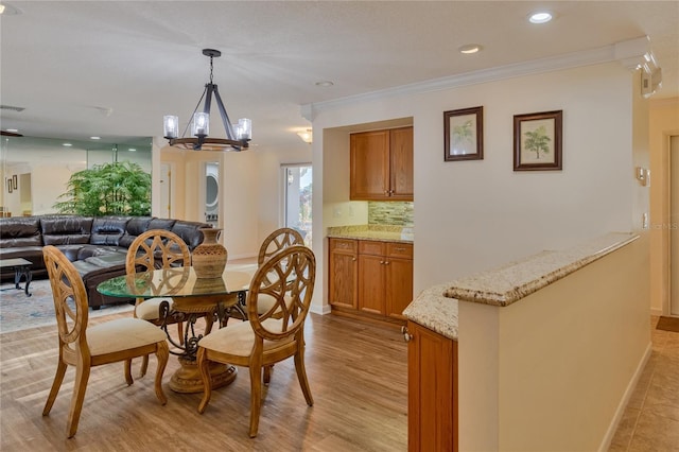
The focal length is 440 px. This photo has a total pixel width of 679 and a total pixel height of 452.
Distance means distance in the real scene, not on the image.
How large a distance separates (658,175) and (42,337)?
20.7ft

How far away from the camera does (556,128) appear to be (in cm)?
336

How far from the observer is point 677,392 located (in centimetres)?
298

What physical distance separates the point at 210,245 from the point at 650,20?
3055 millimetres

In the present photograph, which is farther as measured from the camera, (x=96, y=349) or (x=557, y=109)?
(x=557, y=109)

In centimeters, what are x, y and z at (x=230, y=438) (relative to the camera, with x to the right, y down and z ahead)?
(-57, 112, 234)

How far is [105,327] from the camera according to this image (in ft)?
8.78

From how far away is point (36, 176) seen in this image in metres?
7.59

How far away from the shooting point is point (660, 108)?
4641 millimetres

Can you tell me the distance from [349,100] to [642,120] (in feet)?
8.40

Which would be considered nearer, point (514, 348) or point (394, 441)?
point (514, 348)

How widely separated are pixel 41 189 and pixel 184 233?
3.60 meters

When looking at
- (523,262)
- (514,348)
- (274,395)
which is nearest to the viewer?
(514,348)

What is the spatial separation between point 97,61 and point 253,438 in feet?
9.83

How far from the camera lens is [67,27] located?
2.77 m

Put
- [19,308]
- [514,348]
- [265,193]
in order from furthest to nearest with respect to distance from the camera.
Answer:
[265,193] → [19,308] → [514,348]

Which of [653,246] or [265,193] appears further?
[265,193]

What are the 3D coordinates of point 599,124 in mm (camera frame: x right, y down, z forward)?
(1866, -726, 3184)

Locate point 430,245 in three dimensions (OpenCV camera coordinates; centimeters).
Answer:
(83, 18, 405)

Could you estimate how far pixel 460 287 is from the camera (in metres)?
1.22

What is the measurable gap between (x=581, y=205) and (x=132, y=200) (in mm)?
7303

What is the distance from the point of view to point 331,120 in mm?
4805

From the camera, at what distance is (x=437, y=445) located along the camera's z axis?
5.44 ft
